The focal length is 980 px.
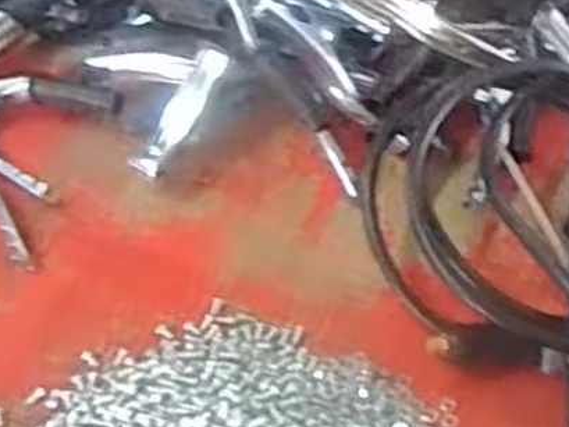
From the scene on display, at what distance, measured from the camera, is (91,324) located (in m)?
0.592

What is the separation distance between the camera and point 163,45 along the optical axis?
62.2 cm

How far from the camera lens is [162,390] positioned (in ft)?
1.808

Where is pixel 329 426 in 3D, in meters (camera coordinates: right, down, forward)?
(0.024, 0.112, 0.527)

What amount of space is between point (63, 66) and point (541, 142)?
322 millimetres

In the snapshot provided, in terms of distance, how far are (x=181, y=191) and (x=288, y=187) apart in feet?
0.221

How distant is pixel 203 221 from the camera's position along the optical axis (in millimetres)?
626

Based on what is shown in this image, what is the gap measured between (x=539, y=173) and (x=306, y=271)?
0.161 m

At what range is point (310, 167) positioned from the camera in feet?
2.099

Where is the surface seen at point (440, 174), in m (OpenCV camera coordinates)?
(0.099, -0.025, 0.618)

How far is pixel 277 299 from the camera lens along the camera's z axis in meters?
0.589

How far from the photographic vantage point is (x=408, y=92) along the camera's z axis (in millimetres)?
604

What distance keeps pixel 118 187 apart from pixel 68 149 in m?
0.046

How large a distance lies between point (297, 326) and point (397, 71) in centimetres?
17.6

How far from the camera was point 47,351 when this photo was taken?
58.5 cm

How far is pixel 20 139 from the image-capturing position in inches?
26.13

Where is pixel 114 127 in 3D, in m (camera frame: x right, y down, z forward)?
(-0.110, -0.058, 0.667)
